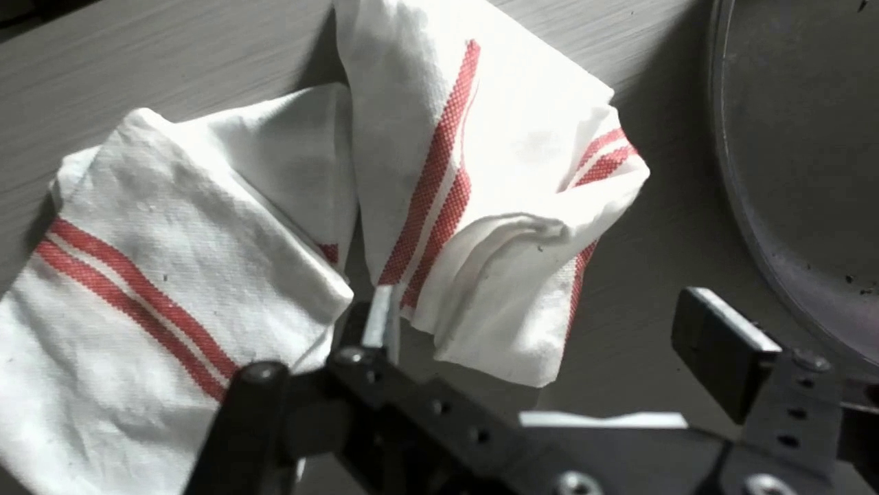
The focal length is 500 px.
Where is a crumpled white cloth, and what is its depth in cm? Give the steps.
Location: (474, 199)
Opposite edges: (360, 204), (645, 165)
Size in the image = √((645 − 360)² + (204 − 165)²) = 288 px
Physical size ≈ 13.4 cm
Depth = focal length × physical size ÷ size in the image = 500 × 13.4 ÷ 288 = 23.3 cm
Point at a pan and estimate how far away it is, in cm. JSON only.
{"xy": [803, 164], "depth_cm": 27.4}
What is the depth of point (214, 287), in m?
0.259
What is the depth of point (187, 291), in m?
0.259
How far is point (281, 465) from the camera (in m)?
0.094
